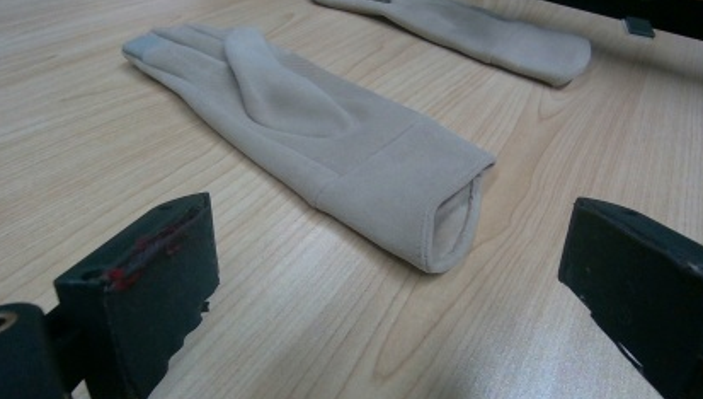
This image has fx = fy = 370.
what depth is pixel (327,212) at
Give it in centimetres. 16.0
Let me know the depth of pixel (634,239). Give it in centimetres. 7.0
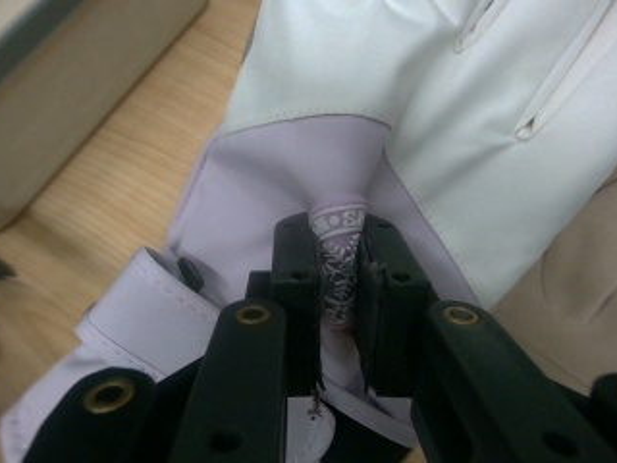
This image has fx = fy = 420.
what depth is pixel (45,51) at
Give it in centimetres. 21.6
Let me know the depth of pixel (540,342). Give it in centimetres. 20.8
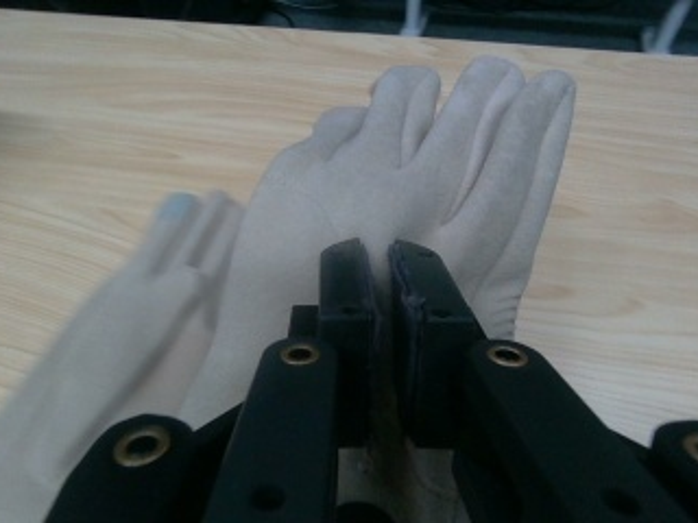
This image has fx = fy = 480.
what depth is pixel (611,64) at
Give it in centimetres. 38.0
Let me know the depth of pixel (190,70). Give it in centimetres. 39.4
